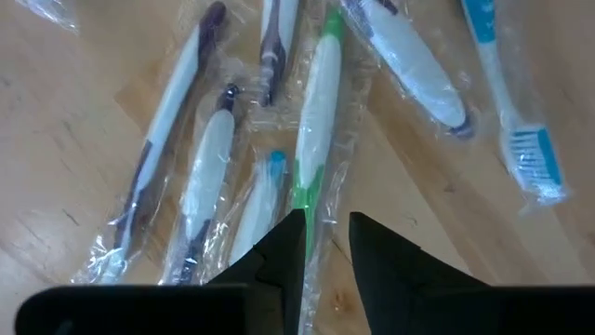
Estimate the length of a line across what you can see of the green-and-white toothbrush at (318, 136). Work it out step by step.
True size ≈ 1.4 cm
Endpoints: (297, 133), (331, 138)
Size in the image = √((331 - 297)² + (138 - 133)²) = 34 px
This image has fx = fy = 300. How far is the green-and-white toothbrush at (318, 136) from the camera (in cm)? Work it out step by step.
Depth = focal length · true size / size in the image = 300 · 1.4 / 34 = 12.4 cm
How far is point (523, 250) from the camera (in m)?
0.15
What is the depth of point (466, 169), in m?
0.13
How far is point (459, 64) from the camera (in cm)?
12.1
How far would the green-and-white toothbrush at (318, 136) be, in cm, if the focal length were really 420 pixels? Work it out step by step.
Depth = focal length · true size / size in the image = 420 · 1.4 / 34 = 17.3 cm
